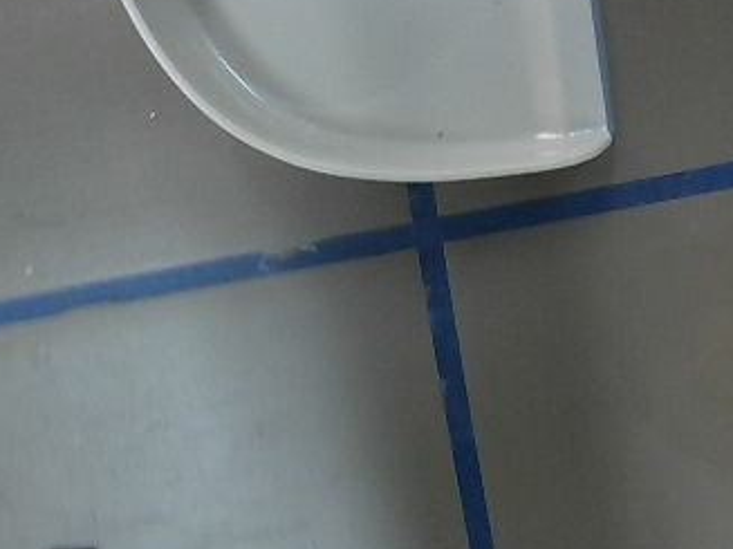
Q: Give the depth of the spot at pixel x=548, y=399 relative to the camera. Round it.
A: approx. 39 cm
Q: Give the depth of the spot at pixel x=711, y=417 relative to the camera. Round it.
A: approx. 39 cm
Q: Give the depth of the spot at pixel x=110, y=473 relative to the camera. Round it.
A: approx. 39 cm
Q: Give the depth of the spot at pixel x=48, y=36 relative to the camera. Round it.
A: approx. 37 cm
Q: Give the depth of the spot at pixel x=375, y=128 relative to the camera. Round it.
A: approx. 37 cm
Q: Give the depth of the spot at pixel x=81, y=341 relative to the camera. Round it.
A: approx. 38 cm
